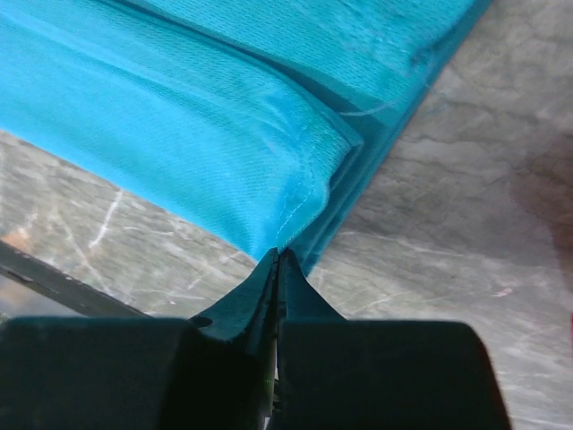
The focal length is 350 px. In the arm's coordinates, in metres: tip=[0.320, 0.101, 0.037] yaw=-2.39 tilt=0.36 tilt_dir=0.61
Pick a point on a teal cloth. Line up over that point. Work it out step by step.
Teal cloth: at (249, 116)
Going straight down, the gripper lands at: (288, 241)
Offset right in the picture: about -0.019 m
Offset up in the picture: about 0.051 m
Picture right, in the arm's axes = (cos(yaw), sin(yaw)) = (cos(-2.39), sin(-2.39)) = (-0.731, -0.683)
Picture up, in the arm's axes = (-sin(yaw), cos(yaw)) = (0.683, -0.731)
Move = offset right * picture right + offset up * picture up = -0.019 * (-0.731, -0.683) + 0.051 * (0.683, -0.731) = (0.049, -0.024) m
Target = tip + move = (0.320, 0.101) + (0.049, -0.024) = (0.369, 0.077) m
Distance to move = sqrt(0.049^2 + (-0.024)^2) = 0.055 m
Already lined up (within 0.02 m)? 0.055 >= 0.02, so no
